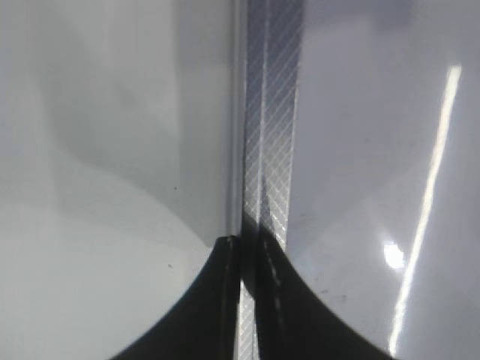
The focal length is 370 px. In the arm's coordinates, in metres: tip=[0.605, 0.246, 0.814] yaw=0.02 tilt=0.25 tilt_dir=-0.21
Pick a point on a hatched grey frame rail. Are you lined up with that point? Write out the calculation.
Hatched grey frame rail: pixel (270, 135)
Spot straight below the gripper: (239, 253)
Error right in the image ≈ 0.009 m
Error up in the image ≈ 0.044 m
Image right, in the arm's axes = (cos(yaw), sin(yaw)) = (cos(0.02), sin(0.02)) = (1.000, 0.020)
Image up, in the arm's axes = (-sin(yaw), cos(yaw)) = (-0.020, 1.000)
Move = error right × image right + error up × image up = 0.009 × (1.000, 0.020) + 0.044 × (-0.020, 1.000) = (0.008, 0.044) m
Target = tip + move = (0.605, 0.246) + (0.008, 0.044) = (0.613, 0.290) m
Distance to move = √(0.008² + 0.044²) = 0.045 m
Lined up (within 0.02 m)? 0.045 ≥ 0.02, so no
